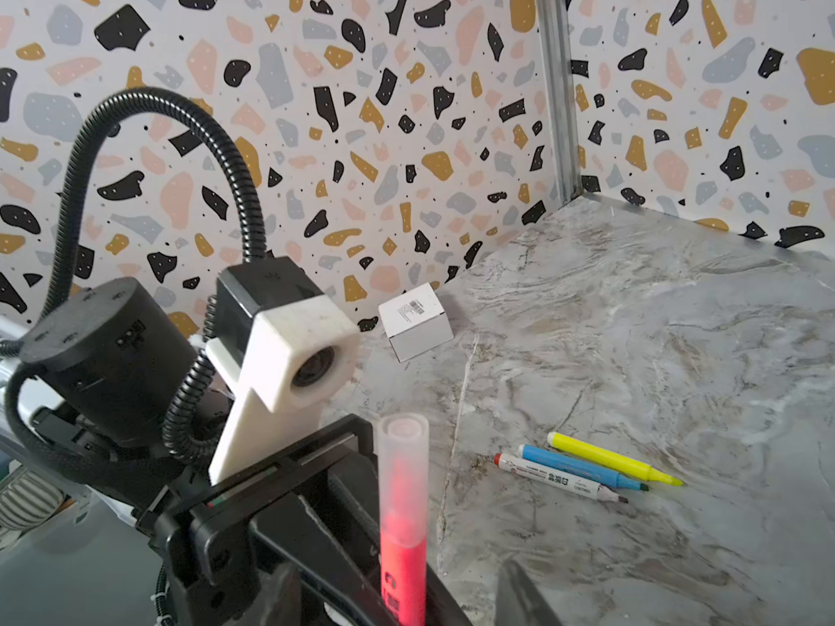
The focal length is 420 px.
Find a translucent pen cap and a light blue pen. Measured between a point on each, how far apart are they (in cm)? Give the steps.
Translucent pen cap: at (400, 429), depth: about 12.0 cm
Light blue pen: at (538, 455), depth: about 44.3 cm
Offset across the image: about 17.0 cm
Depth offset = 44.3 - 12.0 = 32.3 cm
Total distance = sqrt(offset across the image^2 + depth offset^2) = sqrt(17.0^2 + 32.3^2) = 36.5 cm
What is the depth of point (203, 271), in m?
0.65
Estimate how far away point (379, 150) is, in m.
0.68
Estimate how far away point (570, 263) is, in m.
0.66
